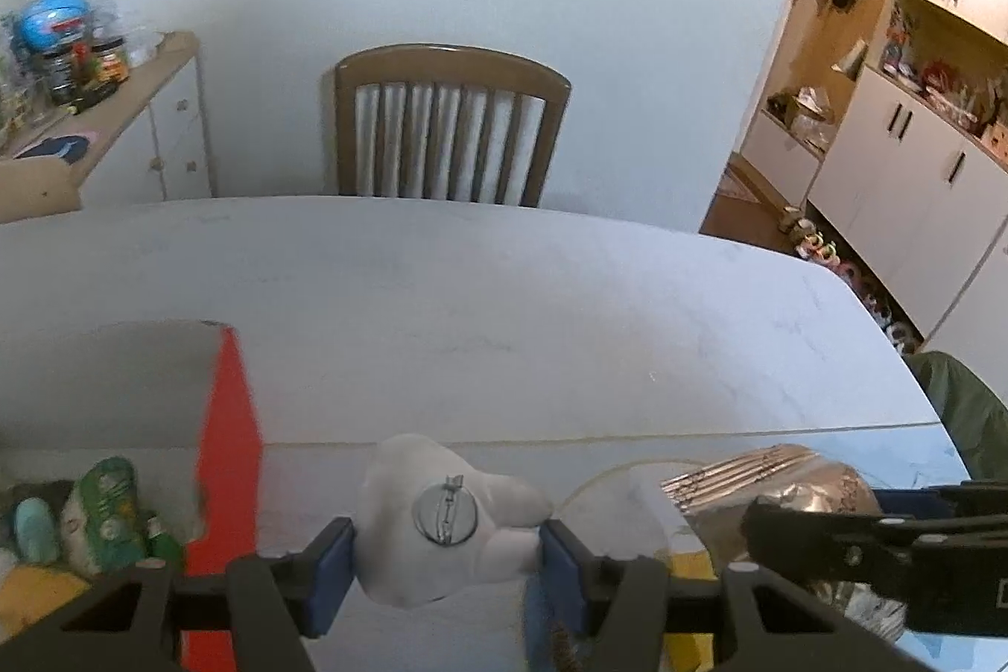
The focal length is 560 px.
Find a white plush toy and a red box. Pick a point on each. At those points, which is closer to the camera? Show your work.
White plush toy: at (440, 524), depth ≈ 13.8 cm
Red box: at (229, 460), depth ≈ 25.3 cm
Comparison: 13.8 < 25.3
Answer: white plush toy
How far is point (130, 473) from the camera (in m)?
0.277
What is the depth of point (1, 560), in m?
0.238
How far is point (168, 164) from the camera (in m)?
0.789
